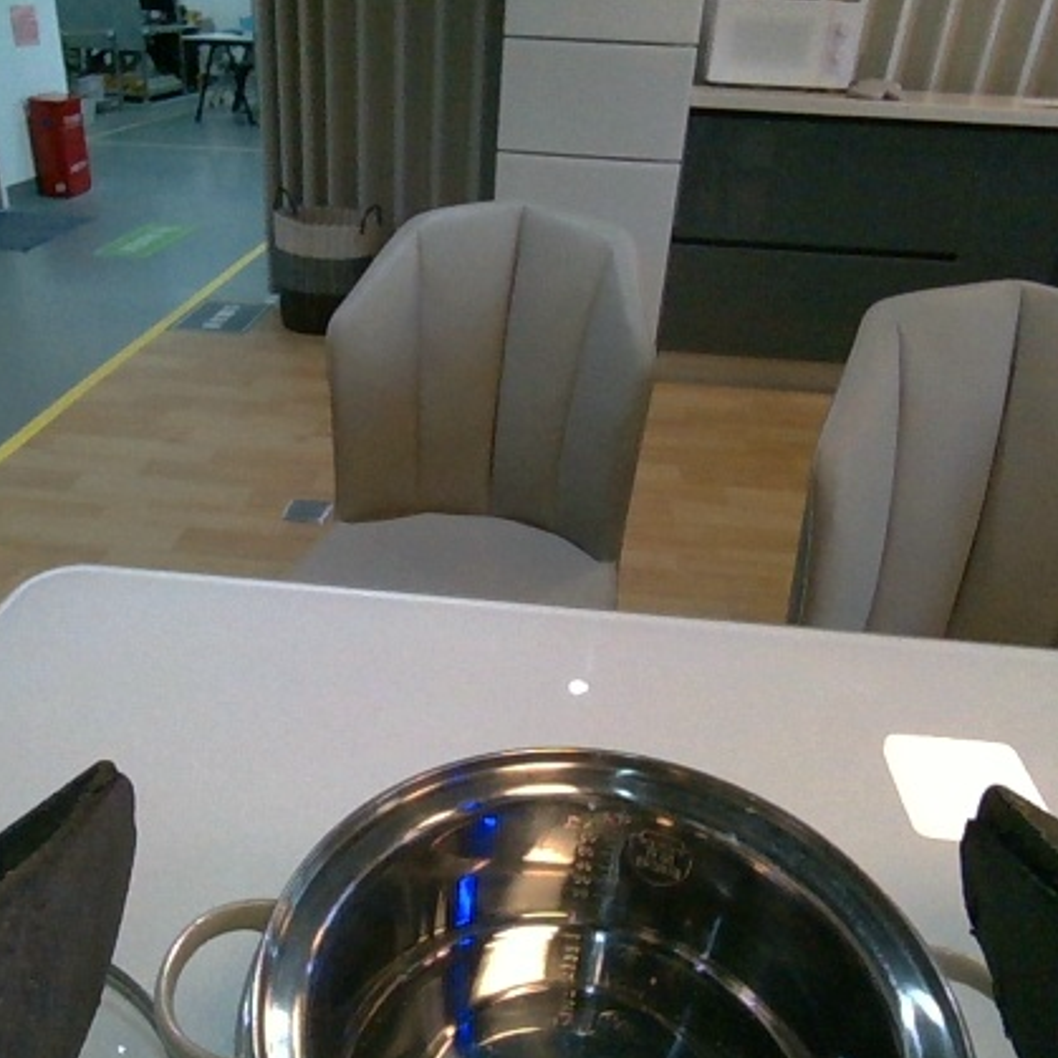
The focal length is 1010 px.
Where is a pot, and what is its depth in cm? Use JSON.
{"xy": [607, 771], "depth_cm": 42.8}
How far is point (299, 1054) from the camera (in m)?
0.325
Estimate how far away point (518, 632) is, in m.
0.791
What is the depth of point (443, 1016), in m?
0.425
